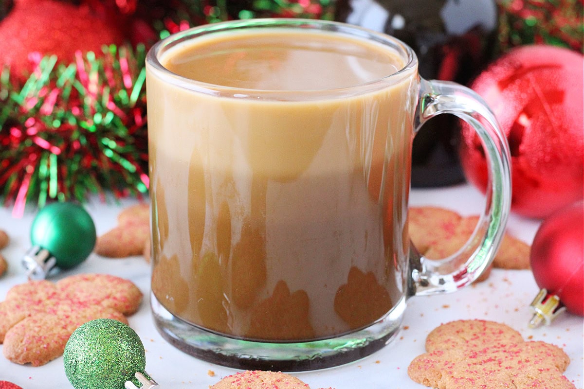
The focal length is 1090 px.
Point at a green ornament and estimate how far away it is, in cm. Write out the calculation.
Position in the image: (59, 238)
Opposite edges: (28, 277), (84, 208)
Size in pixels = sqrt((84 - 28)^2 + (277 - 208)^2) = 89 px
Physical size ≈ 3.2 cm
Depth = focal length * physical size / size in pixels = 1090 * 3.2 / 89 = 39.2 cm
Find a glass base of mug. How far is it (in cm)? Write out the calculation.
Position in the image: (276, 351)
Opposite edges: (158, 332), (386, 344)
Size in pixels = sqrt((386 - 158)^2 + (344 - 332)^2) = 228 px
Physical size ≈ 7.3 cm
Depth = focal length * physical size / size in pixels = 1090 * 7.3 / 228 = 34.9 cm
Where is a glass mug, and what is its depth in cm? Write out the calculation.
Position in the image: (295, 190)
Opposite edges: (286, 368), (304, 21)
Size in pixels = sqrt((304 - 286)^2 + (368 - 21)^2) = 347 px
Physical size ≈ 10.9 cm
Depth = focal length * physical size / size in pixels = 1090 * 10.9 / 347 = 34.2 cm
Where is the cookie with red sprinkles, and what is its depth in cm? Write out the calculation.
Position in the image: (455, 234)
Opposite edges: (408, 221), (528, 257)
Size in pixels = sqrt((528 - 408)^2 + (257 - 221)^2) = 125 px
Physical size ≈ 4.9 cm
Depth = focal length * physical size / size in pixels = 1090 * 4.9 / 125 = 42.7 cm
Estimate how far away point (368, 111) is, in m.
0.328
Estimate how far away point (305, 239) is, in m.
0.333
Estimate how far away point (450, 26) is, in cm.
44.9
